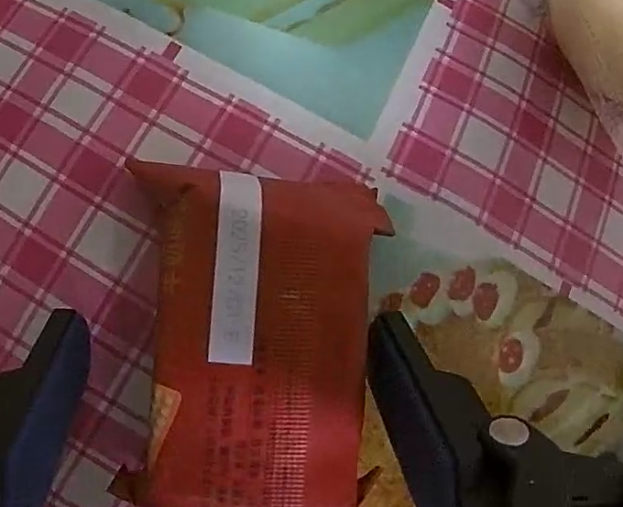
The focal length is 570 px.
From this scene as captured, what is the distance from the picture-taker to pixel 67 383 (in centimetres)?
9.3

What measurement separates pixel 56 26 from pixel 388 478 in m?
0.144

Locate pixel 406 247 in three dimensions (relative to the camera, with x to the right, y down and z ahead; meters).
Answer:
(0.023, -0.001, 0.138)

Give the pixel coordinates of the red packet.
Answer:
(263, 356)

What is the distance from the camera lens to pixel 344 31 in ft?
0.478

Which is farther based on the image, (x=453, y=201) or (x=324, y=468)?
(x=453, y=201)

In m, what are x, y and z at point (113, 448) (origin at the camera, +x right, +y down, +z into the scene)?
(-0.043, 0.046, 0.117)

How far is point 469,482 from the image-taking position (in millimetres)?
74

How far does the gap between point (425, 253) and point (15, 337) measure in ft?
0.330

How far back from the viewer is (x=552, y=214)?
0.148 meters

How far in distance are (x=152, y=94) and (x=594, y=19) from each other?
0.120 m

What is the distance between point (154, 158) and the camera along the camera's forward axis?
13.0 centimetres

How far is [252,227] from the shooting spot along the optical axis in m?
0.106

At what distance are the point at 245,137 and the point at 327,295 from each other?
0.049 metres

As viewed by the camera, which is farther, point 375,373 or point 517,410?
point 517,410

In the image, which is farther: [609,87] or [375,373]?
[609,87]

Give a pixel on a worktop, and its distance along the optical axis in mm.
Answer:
(61,136), 126 mm

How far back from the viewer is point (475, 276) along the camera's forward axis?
140 mm

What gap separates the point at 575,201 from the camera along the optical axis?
0.150 metres
